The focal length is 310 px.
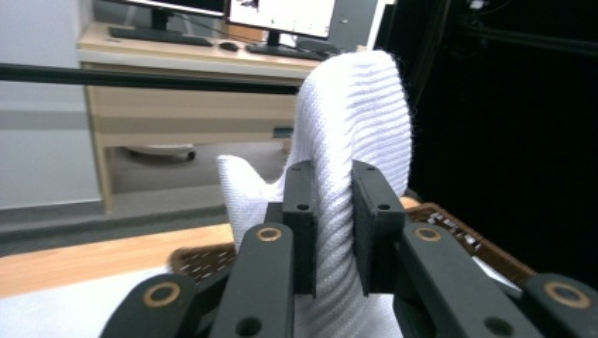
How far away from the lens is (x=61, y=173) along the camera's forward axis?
126.7cm

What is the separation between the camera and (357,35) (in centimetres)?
361.0

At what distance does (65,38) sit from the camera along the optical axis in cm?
106.8

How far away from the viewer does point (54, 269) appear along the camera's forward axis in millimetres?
408

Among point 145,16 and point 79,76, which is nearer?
point 79,76

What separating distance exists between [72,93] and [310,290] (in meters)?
1.405

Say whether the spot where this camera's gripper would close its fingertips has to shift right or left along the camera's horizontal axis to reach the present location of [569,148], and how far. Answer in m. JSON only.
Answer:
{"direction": "right", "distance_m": 0.899}

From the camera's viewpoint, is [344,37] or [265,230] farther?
[344,37]

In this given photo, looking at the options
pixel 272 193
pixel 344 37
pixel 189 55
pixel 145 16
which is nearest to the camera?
pixel 272 193

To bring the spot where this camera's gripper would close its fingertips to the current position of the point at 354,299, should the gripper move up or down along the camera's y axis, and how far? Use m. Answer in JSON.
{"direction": "down", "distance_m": 0.034}

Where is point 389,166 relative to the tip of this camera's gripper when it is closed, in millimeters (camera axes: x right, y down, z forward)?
(28, -8, 13)

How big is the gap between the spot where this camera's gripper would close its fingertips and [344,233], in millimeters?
22

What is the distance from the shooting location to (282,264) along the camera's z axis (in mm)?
61

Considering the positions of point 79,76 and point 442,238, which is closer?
point 442,238

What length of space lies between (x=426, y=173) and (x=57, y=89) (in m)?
1.672

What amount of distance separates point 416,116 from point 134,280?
56.60 inches

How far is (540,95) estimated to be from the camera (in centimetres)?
109.4

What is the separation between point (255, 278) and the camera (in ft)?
0.189

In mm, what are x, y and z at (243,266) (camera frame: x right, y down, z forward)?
(-11, 19, 60)

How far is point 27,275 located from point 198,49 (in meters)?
1.184

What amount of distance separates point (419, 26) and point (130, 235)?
1.591 m

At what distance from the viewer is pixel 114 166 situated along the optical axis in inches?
69.96

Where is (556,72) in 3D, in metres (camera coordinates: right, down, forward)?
(0.884, -0.333, 1.045)

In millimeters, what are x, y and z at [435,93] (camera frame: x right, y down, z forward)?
(659, -367, 1481)

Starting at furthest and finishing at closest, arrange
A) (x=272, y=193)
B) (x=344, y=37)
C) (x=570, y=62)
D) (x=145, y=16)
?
(x=344, y=37) > (x=145, y=16) > (x=570, y=62) > (x=272, y=193)

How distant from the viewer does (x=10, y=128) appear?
112.1 cm

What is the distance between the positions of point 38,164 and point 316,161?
1.521m
